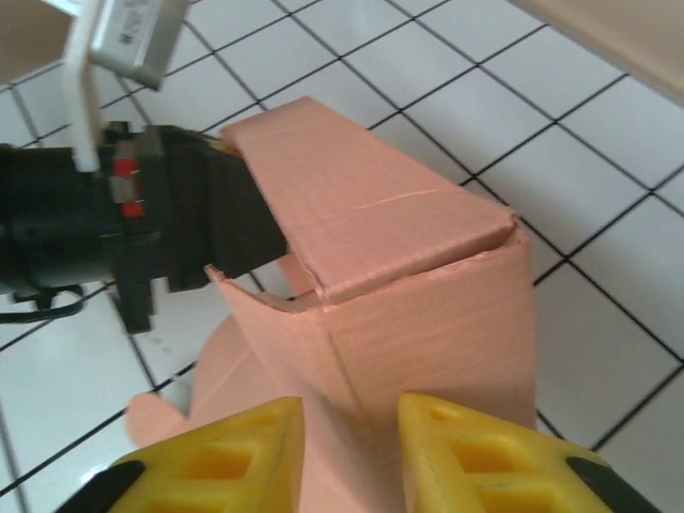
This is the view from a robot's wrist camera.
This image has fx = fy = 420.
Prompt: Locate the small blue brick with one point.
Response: Not in view

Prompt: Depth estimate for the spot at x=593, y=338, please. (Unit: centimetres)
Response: 29.1

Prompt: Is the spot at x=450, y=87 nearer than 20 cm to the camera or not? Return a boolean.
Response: False

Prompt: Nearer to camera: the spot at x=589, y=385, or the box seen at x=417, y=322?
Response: box seen at x=417, y=322

